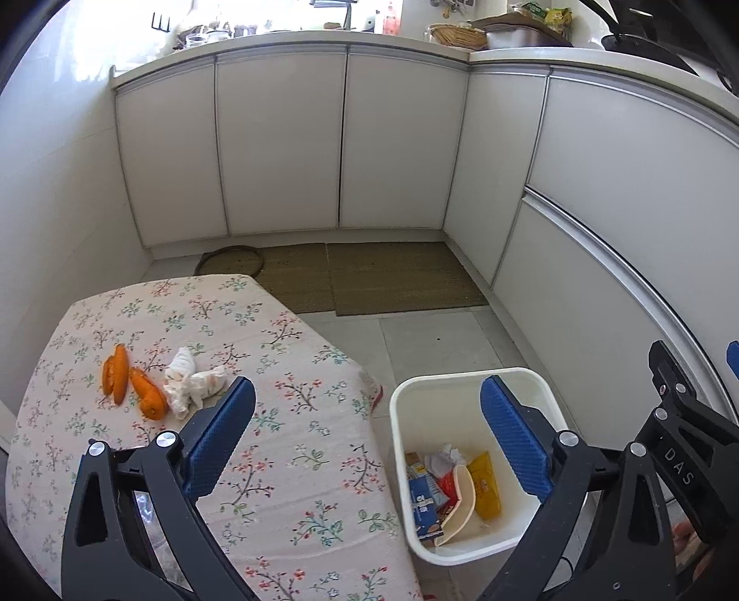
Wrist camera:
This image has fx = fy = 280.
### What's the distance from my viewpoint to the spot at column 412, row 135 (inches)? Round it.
32 inches

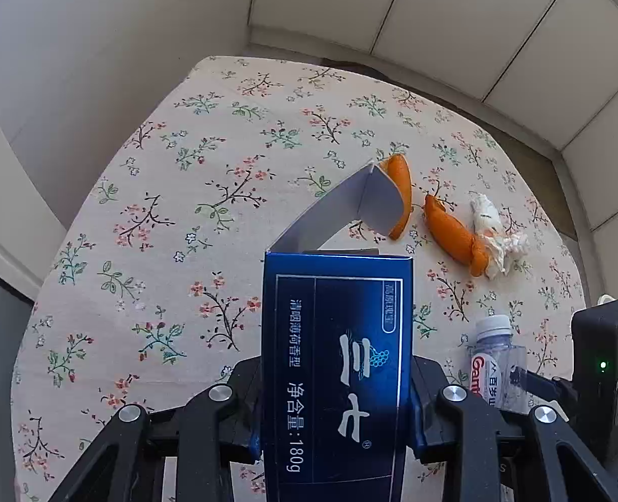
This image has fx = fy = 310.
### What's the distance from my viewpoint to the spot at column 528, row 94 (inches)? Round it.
29 inches

